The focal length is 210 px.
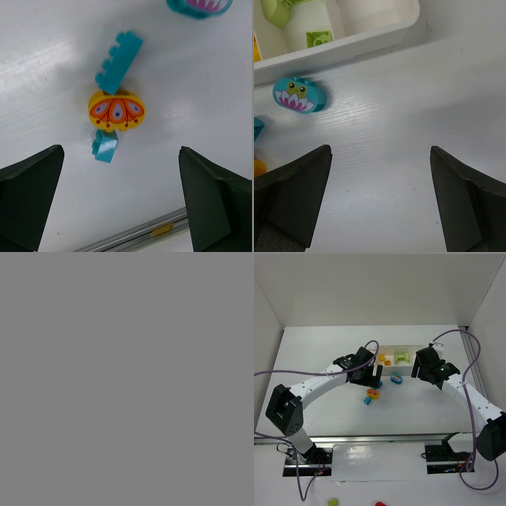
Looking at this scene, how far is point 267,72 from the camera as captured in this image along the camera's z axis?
24.7cm

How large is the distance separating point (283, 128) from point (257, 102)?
0.054m

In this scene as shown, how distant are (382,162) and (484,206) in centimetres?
24.7

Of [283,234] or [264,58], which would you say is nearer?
[283,234]

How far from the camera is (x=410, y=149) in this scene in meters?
0.302

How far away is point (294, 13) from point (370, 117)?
6.89 inches

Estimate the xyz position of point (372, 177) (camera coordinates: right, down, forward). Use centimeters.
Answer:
(-1.1, 7.5, 31.4)

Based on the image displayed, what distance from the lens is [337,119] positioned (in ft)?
1.009

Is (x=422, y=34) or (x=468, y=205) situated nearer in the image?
(x=468, y=205)

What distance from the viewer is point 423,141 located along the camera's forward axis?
0.298 m

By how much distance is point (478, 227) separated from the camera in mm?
69

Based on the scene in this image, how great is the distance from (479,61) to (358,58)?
0.164 m

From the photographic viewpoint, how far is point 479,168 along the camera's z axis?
0.295 metres

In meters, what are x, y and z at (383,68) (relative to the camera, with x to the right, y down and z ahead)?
(0.004, -0.078, 0.291)

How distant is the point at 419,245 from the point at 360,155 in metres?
0.166

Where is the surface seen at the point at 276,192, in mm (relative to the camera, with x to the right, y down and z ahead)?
(-39, 25, 81)

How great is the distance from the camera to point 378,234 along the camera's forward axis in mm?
325

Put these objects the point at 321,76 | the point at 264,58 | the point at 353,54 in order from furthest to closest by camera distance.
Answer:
the point at 321,76
the point at 353,54
the point at 264,58

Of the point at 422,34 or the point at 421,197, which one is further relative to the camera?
the point at 421,197

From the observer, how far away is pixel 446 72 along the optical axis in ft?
0.927

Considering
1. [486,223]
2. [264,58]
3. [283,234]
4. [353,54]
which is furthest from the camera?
[353,54]

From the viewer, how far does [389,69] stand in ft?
0.952

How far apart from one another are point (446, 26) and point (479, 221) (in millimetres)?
269
